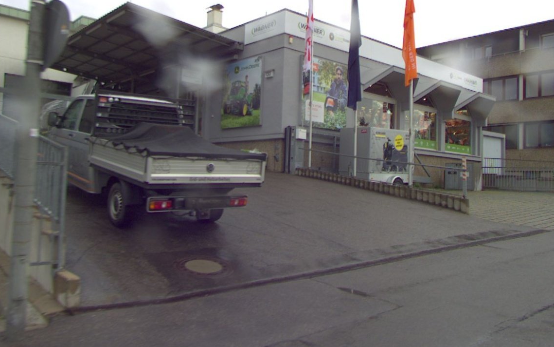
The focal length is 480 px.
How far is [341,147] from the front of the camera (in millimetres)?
17823

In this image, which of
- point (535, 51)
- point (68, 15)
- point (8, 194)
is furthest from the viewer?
point (535, 51)

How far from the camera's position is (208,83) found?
802 inches

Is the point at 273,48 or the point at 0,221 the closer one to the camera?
the point at 0,221

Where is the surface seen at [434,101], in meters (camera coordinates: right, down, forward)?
(7.83, -3.49, 24.32)

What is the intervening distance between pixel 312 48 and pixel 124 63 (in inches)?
384

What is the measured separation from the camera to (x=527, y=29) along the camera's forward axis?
33.4 meters

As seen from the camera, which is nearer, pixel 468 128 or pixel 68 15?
pixel 68 15

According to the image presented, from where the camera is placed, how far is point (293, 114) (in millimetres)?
17344

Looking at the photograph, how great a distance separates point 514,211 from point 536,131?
22977mm

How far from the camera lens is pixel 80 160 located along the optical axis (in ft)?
27.4

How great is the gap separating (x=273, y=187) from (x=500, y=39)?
29.7 metres

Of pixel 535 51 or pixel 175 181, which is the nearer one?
pixel 175 181

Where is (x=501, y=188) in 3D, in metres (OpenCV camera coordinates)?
(10.11, 0.64, 22.25)

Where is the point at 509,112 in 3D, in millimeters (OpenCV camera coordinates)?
(16020, -4081, 33906)

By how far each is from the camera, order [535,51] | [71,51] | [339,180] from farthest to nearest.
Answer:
[535,51] → [71,51] → [339,180]

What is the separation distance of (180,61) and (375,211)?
473 inches

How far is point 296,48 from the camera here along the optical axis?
17.4m

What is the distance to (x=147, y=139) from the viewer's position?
748 centimetres

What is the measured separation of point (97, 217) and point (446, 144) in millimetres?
20457

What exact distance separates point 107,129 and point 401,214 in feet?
20.8

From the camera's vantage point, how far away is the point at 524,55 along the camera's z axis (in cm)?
3323

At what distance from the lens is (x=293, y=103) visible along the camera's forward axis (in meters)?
17.3
